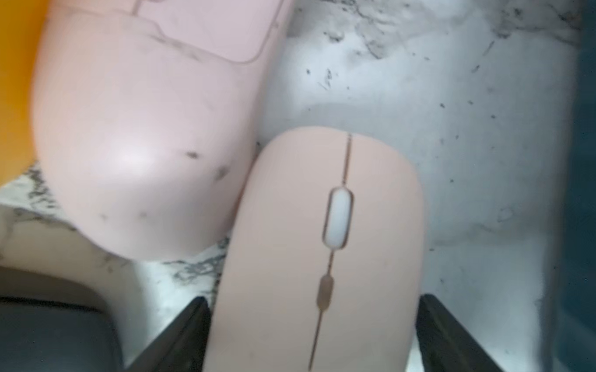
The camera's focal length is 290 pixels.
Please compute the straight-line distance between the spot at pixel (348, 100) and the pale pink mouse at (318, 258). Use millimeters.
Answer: Just about 51 millimetres.
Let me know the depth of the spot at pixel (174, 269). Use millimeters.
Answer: I'd estimate 106 millimetres.
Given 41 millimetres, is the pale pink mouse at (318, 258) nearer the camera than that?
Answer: no
